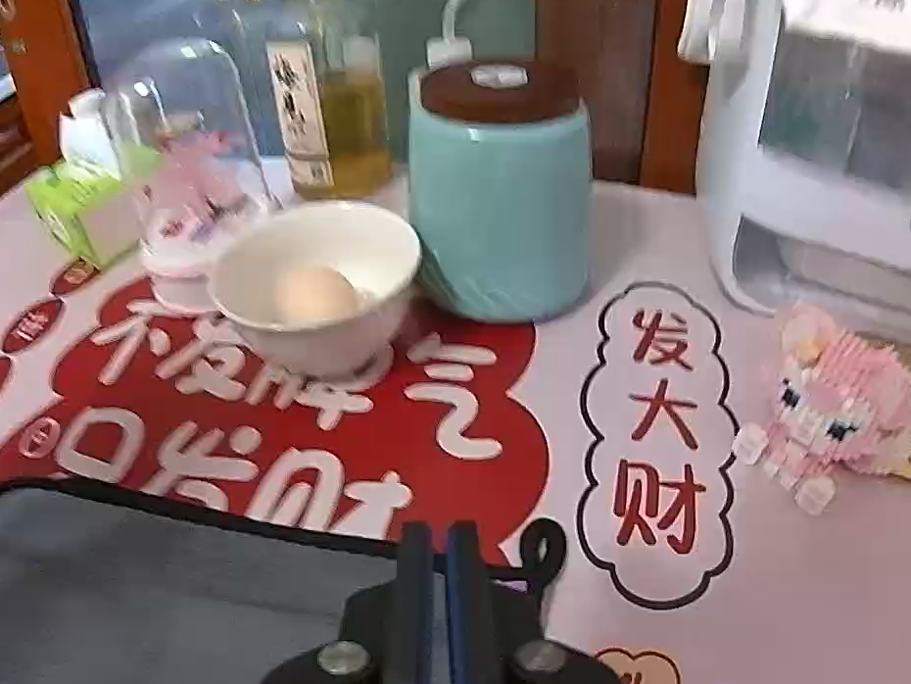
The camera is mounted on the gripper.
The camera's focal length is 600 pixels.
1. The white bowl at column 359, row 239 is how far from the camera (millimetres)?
343 millimetres
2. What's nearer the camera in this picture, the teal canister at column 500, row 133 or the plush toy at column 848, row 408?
the plush toy
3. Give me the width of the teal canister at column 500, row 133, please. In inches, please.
3.9 inches
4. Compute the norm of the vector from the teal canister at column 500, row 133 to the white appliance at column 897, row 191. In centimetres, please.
23.2 centimetres
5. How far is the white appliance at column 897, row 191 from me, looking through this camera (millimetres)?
251 millimetres
